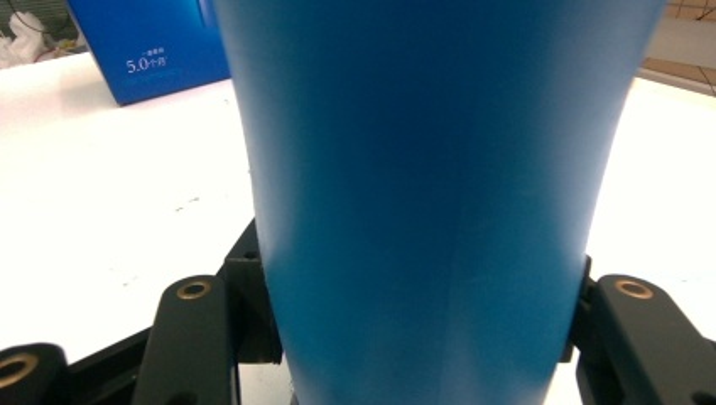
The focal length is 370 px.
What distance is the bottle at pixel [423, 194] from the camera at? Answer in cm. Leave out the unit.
4.3
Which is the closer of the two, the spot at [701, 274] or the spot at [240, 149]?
spot at [701, 274]
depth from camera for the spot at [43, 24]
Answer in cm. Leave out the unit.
245.7
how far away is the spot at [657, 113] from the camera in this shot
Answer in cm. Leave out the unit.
27.0
